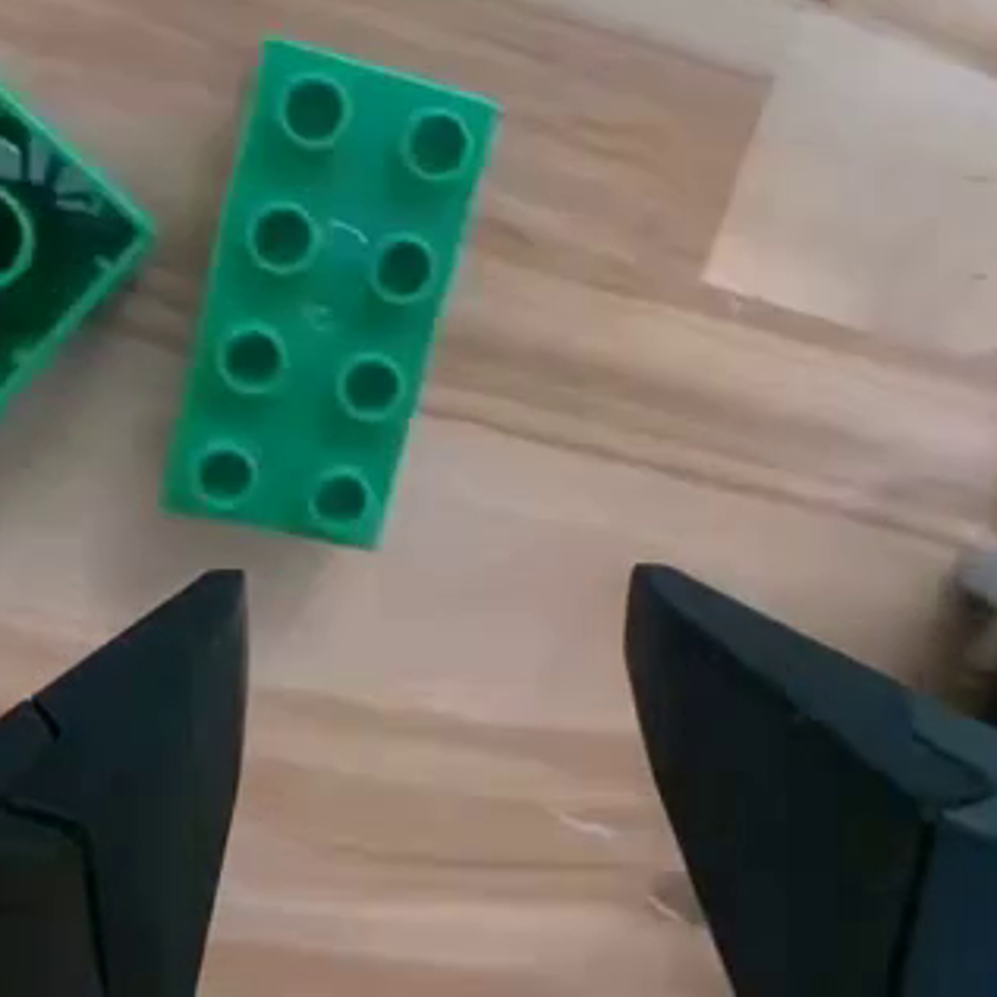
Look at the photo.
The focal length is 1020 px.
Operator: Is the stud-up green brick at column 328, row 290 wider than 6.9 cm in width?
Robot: no
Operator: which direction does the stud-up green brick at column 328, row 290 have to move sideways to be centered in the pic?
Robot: right
